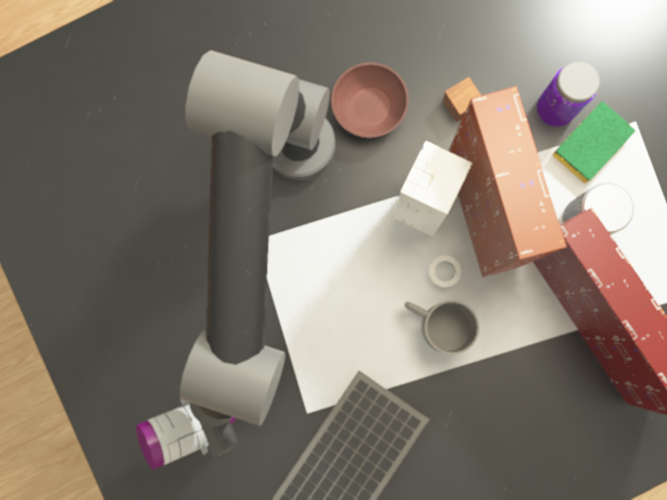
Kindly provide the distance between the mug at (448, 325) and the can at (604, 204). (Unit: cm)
29.1 cm
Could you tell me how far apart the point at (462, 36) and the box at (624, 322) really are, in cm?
53.9 cm
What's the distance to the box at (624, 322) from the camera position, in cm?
88.6 cm
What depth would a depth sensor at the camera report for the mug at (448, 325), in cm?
109.7 cm
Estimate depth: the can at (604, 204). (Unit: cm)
100.1 cm
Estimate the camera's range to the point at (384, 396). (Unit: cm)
107.7 cm
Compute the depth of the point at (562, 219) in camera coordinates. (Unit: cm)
110.6 cm
